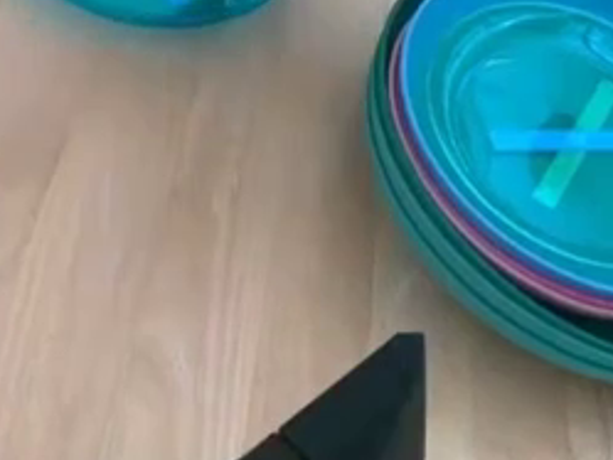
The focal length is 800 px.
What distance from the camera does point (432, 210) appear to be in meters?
0.325

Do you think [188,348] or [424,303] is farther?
[424,303]

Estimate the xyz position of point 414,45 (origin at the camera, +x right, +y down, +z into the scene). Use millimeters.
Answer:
(49, -82, 351)

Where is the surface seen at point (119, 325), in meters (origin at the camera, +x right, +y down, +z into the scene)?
(-0.070, 0.037, 0.324)

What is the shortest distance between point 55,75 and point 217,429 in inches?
7.04

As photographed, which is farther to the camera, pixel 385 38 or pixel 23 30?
pixel 23 30

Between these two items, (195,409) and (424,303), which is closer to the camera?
(195,409)

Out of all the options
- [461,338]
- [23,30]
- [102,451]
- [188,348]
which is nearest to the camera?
[102,451]

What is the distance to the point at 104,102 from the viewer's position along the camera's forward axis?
1.247 ft

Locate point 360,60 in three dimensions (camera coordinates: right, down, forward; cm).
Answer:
(3.1, -9.3, 43.9)

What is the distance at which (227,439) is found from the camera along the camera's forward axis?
0.310 meters

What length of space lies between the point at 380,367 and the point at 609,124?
324 millimetres

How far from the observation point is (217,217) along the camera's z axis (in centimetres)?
36.1

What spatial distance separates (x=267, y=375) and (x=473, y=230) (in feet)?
0.331

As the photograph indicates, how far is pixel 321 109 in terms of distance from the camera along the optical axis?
411 mm

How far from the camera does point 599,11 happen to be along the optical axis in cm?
39.2

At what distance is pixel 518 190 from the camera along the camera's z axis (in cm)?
34.5

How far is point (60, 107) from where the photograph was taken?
0.373 meters

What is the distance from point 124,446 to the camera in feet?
0.984

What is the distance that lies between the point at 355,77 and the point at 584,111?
0.123 m

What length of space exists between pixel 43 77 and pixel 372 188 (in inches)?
6.13

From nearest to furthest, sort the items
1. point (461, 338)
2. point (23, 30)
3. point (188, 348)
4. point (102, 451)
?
point (102, 451), point (188, 348), point (461, 338), point (23, 30)

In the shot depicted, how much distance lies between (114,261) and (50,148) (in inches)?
2.38
